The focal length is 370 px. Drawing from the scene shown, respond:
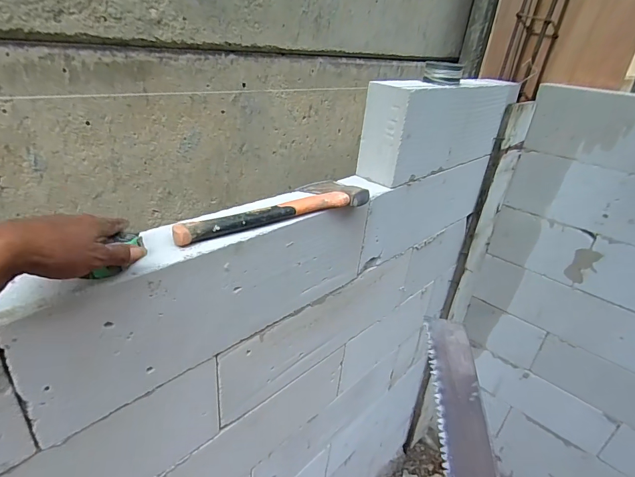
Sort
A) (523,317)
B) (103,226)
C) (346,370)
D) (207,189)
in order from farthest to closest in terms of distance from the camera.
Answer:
(523,317), (346,370), (207,189), (103,226)

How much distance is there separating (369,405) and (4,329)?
1143 mm

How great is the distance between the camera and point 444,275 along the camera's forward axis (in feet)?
4.24

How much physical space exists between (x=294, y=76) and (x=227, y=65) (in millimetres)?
173

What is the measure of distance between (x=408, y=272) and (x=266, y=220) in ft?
1.93

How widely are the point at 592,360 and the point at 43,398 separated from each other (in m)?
1.57

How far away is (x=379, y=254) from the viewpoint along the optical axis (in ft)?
2.86

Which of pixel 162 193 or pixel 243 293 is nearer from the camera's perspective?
pixel 243 293

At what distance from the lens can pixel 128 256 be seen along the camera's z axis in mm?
420

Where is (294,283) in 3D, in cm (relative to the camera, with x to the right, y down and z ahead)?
(-4.3, 8.1, 67.7)

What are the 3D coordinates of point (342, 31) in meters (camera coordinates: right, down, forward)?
(0.058, -0.486, 0.878)

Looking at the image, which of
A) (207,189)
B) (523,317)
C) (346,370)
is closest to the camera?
(207,189)

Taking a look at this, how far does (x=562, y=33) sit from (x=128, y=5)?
122.0 cm

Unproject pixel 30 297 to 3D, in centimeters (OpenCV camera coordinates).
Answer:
(-30.0, 6.2, 39.1)

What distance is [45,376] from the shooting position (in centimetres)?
41.8

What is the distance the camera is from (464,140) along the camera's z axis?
95.1cm

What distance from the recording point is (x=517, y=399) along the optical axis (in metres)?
1.56

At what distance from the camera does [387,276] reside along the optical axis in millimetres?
964

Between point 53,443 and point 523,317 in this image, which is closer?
point 53,443

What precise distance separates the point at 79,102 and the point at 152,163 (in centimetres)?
15.5

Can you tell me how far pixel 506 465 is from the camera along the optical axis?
167.1 cm

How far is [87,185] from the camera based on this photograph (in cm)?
63.1

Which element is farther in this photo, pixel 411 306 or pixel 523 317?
pixel 523 317
